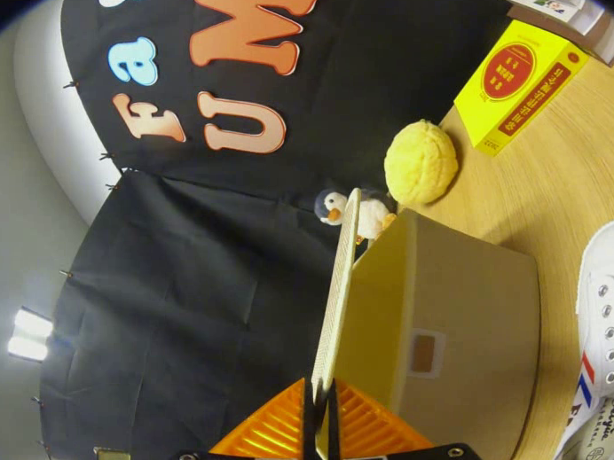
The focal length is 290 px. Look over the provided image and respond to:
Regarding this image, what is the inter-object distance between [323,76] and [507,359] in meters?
0.790

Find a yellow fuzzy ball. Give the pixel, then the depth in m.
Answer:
[421,162], 0.450 m

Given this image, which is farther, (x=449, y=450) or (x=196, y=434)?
(x=196, y=434)

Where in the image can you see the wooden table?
(591, 161)

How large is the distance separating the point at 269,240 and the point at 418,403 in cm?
114.3

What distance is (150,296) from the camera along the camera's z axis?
3.496 ft

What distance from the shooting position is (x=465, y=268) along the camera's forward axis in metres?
0.201

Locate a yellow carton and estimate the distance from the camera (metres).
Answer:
[519,85], 0.263 metres

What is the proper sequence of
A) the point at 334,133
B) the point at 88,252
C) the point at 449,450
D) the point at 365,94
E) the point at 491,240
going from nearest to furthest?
the point at 449,450, the point at 491,240, the point at 365,94, the point at 334,133, the point at 88,252

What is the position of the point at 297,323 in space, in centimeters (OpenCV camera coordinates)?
(-3.8, 42.0, 108.2)

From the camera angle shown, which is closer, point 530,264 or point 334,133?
point 530,264

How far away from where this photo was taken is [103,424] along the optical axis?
28.70 inches

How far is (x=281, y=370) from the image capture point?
97.1cm

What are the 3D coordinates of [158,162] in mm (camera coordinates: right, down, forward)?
(-699, -383, 1224)

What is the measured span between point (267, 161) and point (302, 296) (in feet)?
2.055

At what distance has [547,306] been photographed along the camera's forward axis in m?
0.194

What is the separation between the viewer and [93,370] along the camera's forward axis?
84.6 centimetres

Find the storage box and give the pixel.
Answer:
[450, 329]

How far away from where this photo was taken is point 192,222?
1.260 metres

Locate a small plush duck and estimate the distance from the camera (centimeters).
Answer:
[373,217], 71.4 centimeters

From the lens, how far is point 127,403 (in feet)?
2.636

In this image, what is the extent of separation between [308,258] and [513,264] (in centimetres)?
104.1
